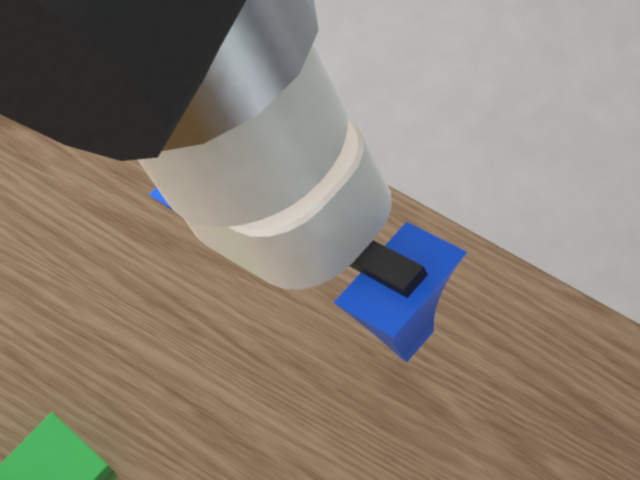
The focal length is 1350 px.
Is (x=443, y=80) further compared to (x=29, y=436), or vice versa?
(x=443, y=80)

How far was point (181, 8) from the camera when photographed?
351 mm

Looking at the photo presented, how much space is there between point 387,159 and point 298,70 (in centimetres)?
133.8

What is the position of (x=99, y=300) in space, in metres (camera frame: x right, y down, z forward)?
(-0.135, 0.037, 0.828)

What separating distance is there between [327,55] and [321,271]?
4.449 ft

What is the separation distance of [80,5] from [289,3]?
95mm

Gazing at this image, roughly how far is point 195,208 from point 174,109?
0.292 feet

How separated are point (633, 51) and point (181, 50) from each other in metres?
1.528

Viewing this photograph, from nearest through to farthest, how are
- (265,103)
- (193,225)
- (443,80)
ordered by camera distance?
(265,103) → (193,225) → (443,80)

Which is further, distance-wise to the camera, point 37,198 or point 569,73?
point 569,73

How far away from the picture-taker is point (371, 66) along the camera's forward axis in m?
1.793

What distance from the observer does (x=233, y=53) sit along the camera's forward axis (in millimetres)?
396

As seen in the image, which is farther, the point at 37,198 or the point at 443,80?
the point at 443,80

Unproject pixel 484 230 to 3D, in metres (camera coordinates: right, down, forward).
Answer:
(0.209, -0.012, 1.719)

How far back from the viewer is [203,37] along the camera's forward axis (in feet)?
1.202

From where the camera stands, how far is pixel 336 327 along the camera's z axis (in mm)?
823

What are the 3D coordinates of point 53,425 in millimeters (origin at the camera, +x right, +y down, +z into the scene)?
(-151, 105, 764)

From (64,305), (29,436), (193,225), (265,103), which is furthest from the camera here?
(64,305)

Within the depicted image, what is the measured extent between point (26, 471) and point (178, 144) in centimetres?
39.5

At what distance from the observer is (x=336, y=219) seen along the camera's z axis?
1.501 feet

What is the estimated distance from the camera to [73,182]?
85.3 centimetres

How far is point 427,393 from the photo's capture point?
0.810 meters

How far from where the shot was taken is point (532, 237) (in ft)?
5.630
